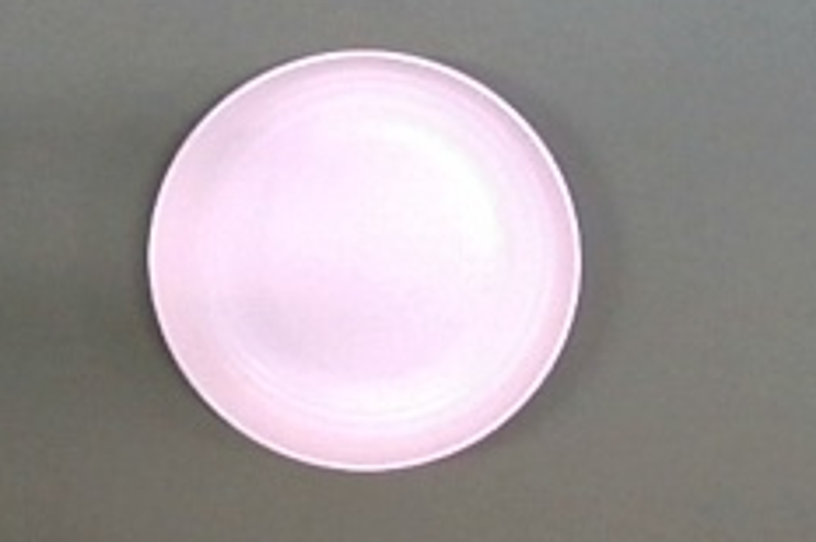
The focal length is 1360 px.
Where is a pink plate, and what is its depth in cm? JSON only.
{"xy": [365, 239], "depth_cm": 63.5}
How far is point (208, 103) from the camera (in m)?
0.634
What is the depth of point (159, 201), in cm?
61.7
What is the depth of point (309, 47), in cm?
63.0
